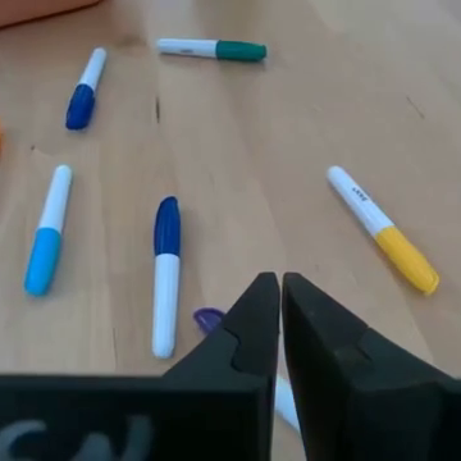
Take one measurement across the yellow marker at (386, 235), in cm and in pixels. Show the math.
Actual size ≈ 8.6 cm
Edge pixels: (327, 171), (435, 288)
Size in the image = √((435 − 327)² + (288 − 171)²) = 159 px
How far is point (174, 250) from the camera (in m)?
0.216
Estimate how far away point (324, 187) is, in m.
0.243
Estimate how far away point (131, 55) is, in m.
0.333
